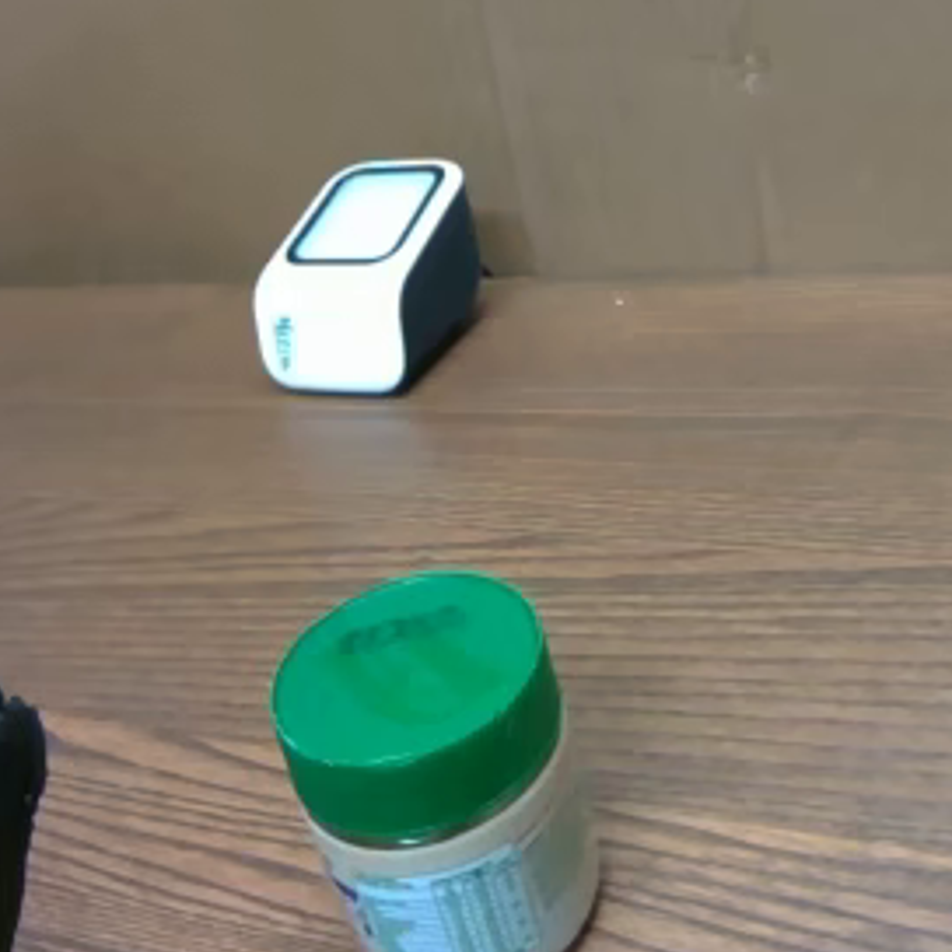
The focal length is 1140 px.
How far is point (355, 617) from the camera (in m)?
0.285
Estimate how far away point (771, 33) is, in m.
0.593
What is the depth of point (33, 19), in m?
0.757
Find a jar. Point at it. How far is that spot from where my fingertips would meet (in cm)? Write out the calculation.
Where the fingertips would meet: at (621, 744), depth ≈ 9.5 cm
Jar: at (418, 701), depth ≈ 25.5 cm
Forward = object depth - fingertip depth = 25.5 - 9.5 = 16.0 cm
Right of the fingertips ≈ -4.6 cm
Down from the fingertips ≈ 4.9 cm
Straight-line distance = √(forward² + right² + down²) = √(16.0² + (-4.6)² + 4.9²) = 17.4 cm
